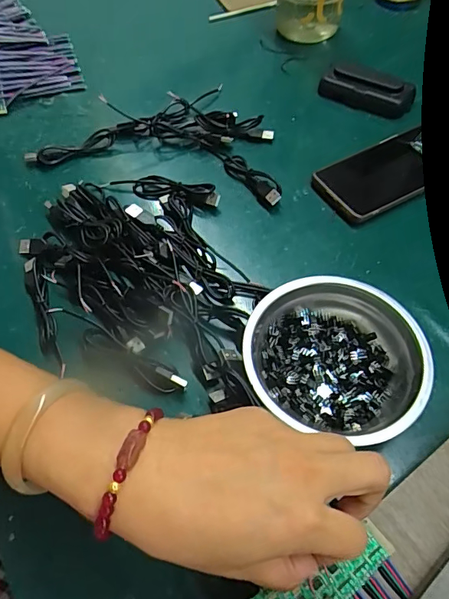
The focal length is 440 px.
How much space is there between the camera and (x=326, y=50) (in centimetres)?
56.3

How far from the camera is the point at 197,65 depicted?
1252 mm

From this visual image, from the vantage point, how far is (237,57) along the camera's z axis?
3.847 ft

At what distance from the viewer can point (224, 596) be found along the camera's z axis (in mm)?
260

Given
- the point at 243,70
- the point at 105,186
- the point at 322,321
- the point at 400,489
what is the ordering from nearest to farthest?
the point at 400,489 < the point at 322,321 < the point at 105,186 < the point at 243,70

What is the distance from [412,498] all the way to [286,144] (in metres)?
0.367

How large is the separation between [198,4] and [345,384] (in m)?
1.042

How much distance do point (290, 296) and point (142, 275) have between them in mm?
121

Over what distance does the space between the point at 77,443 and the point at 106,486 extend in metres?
0.026

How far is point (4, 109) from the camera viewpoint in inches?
20.51

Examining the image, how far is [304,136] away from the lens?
488 mm

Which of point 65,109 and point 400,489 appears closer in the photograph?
point 400,489

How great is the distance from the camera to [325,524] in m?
0.196

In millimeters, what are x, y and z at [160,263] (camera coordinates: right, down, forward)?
(-56, -32, 388)

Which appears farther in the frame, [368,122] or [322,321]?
[368,122]

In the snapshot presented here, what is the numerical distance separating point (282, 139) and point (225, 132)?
64 mm

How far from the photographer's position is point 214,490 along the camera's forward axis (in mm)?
194

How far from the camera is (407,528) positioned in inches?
10.00

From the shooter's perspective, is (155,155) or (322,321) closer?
(322,321)

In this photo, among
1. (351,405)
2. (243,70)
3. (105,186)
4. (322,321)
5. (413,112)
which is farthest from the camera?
(243,70)

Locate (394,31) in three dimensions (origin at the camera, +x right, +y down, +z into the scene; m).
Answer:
(0.214, -0.337, 0.554)

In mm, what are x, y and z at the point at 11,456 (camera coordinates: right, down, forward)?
(-104, 77, 214)

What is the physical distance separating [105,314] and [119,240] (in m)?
0.073
